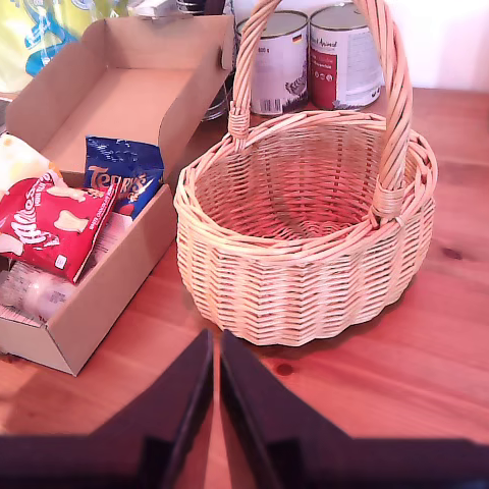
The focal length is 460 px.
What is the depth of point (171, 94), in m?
0.600
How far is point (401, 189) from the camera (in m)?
0.301
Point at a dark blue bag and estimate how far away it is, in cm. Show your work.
Position in the image: (122, 176)
Endpoints: (119, 212), (126, 141)
Size in the image = √((126 − 119)² + (212 − 141)²) = 71 px
Actual size ≈ 7.6 cm
Distance = focal length × actual size ÷ size in the image = 460 × 7.6 ÷ 71 = 49.2 cm
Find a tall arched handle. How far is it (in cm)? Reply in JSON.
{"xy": [392, 132], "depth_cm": 27.2}
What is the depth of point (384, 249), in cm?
33.1
